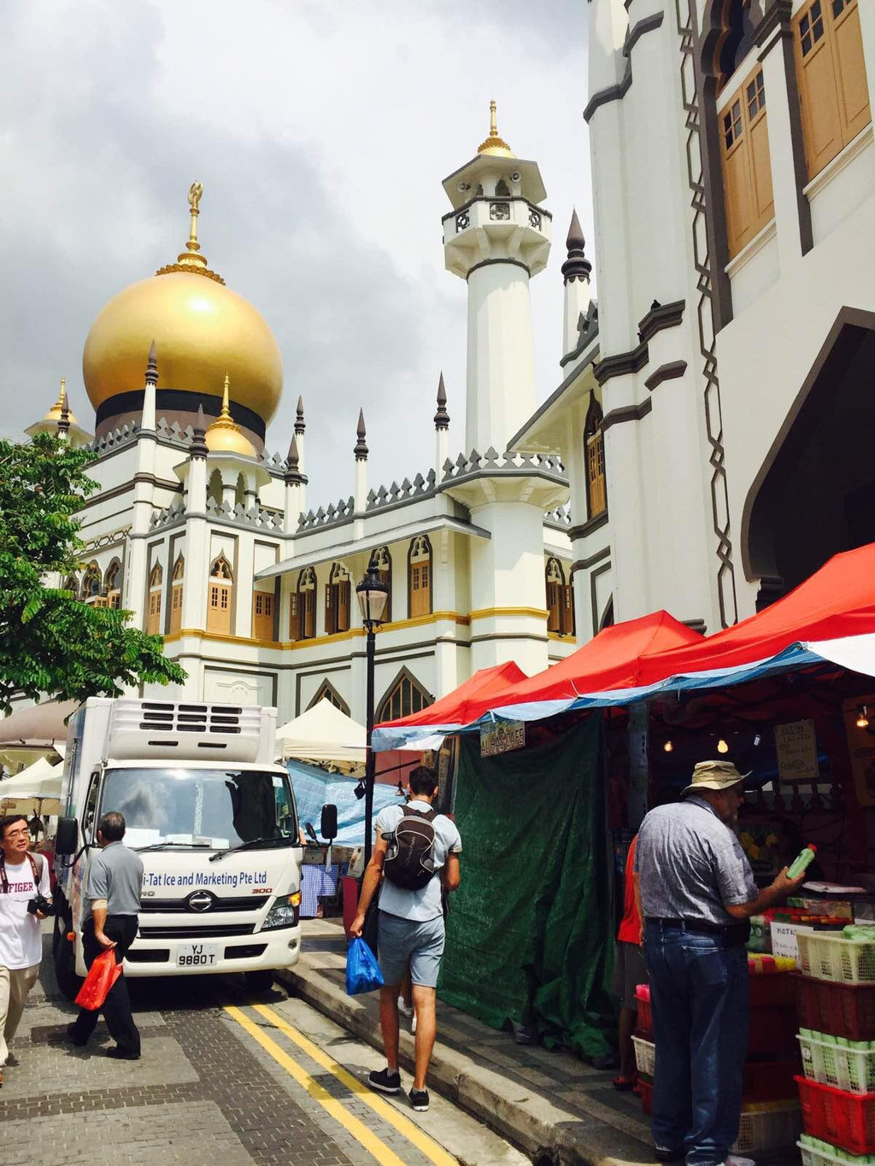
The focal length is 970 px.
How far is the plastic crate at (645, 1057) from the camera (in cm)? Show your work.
Edge pixels: (643, 1038), (642, 1075)
True size ~ 19.3 cm
Size in pixels = sqrt((643 - 642)**2 + (1075 - 1038)**2) = 37 px
Distance from the camera = focal length * true size / size in pixels = 970 * 19.3 / 37 = 506.0 cm
